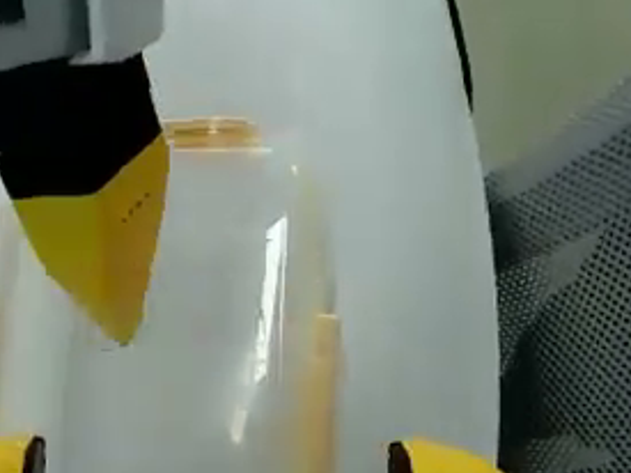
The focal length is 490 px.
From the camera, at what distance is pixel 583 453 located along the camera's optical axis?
0.580 ft

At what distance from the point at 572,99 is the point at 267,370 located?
142.3 cm

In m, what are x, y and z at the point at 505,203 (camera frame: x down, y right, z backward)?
(-0.015, 0.092, -0.221)

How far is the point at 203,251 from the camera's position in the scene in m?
0.209

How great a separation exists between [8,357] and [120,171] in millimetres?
170

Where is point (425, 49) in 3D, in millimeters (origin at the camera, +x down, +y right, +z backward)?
(-100, 64, -249)

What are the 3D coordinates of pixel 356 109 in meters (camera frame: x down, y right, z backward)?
(-0.062, 0.022, -0.234)

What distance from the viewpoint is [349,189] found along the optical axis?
0.220 meters

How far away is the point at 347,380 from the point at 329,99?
133 millimetres

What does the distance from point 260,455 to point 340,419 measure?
0.035 meters

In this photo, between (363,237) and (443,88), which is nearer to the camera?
(363,237)

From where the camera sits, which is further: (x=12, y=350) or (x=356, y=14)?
(x=356, y=14)

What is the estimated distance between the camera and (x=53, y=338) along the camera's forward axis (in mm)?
194

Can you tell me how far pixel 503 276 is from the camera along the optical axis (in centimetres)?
23.7

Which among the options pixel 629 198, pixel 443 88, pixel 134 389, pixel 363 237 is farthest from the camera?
pixel 443 88

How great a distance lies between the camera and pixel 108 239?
0.265ft

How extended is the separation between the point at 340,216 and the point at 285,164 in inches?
1.42

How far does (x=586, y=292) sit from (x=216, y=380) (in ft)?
0.534

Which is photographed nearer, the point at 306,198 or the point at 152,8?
the point at 152,8

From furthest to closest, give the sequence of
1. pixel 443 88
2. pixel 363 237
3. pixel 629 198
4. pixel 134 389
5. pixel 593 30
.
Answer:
pixel 593 30 → pixel 443 88 → pixel 363 237 → pixel 134 389 → pixel 629 198

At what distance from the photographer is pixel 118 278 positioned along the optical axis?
3.47 inches

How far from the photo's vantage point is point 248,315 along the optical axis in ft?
0.656

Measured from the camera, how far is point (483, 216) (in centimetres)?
21.5
